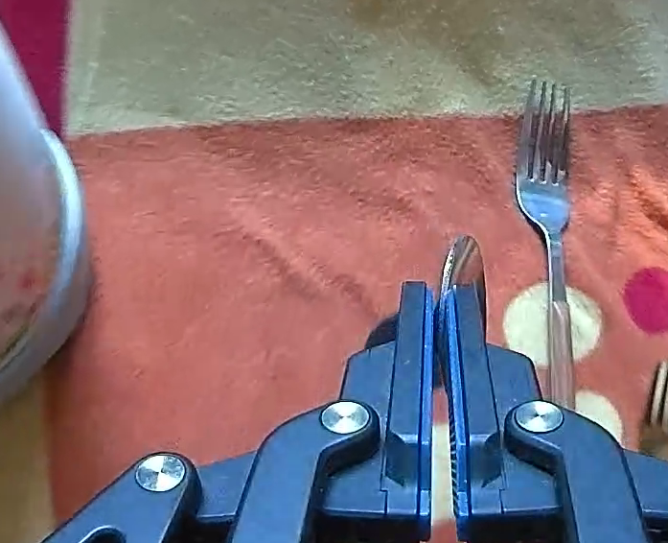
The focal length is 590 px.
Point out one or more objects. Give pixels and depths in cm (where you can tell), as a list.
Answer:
- silver fork [547, 199]: 22.0 cm
- small gold fork [662, 400]: 19.3 cm
- metal spoon [466, 266]
- blanket [346, 35]: 21.4 cm

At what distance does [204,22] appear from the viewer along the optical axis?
0.20 metres

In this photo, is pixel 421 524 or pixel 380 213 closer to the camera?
pixel 421 524

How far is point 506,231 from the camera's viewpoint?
0.21 m

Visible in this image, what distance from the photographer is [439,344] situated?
113mm

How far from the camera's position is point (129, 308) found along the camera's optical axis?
0.607 ft

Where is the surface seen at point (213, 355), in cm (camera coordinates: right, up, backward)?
(-3.8, -2.7, -18.4)

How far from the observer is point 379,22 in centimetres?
21.5

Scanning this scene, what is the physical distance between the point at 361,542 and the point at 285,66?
17.6 centimetres

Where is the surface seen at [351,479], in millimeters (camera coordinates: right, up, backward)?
(2, -30, -81)

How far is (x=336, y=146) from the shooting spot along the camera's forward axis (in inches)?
8.45

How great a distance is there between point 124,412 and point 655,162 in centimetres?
23.4

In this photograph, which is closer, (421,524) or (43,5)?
(421,524)

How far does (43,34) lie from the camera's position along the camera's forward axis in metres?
0.19

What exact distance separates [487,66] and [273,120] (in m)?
0.09

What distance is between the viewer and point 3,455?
16.0cm

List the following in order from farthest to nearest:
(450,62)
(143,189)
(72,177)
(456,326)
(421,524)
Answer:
(450,62), (143,189), (72,177), (456,326), (421,524)

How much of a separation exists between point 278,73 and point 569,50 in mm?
127
